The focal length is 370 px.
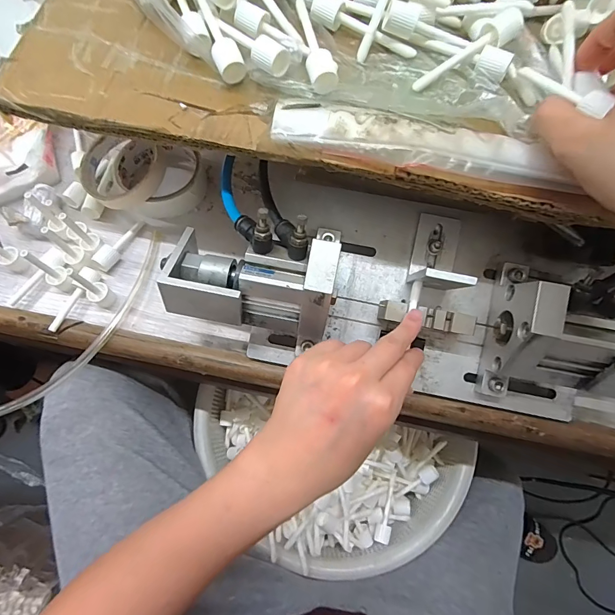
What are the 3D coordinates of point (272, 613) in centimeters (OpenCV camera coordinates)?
(-3.5, 29.9, 36.8)

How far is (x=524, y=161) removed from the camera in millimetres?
226

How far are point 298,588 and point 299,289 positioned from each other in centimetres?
34.2

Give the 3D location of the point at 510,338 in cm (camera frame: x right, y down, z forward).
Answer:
(14.9, 2.3, 27.8)

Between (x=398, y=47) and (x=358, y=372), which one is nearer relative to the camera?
(x=358, y=372)

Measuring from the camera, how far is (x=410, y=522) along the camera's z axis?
1.595ft

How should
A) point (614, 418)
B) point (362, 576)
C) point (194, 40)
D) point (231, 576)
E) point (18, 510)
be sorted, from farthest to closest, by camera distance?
point (18, 510) → point (362, 576) → point (231, 576) → point (614, 418) → point (194, 40)

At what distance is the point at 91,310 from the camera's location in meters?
0.36

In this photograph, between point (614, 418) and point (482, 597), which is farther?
point (482, 597)

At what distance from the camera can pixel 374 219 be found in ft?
1.06

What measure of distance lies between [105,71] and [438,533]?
0.57m

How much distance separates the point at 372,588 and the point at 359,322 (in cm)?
30.6

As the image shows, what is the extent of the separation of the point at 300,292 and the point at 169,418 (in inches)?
10.84

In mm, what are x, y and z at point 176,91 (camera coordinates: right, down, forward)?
(-94, -154, 263)

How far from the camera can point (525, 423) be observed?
325mm

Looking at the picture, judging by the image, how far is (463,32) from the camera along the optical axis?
28.0 cm

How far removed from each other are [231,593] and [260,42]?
1.559 feet

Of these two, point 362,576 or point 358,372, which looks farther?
point 362,576

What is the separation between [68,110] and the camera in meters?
0.26

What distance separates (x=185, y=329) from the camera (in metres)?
0.35

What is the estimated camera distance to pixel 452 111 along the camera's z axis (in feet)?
0.83

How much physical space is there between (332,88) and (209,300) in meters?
0.17

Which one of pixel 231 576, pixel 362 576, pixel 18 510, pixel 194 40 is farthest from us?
pixel 18 510
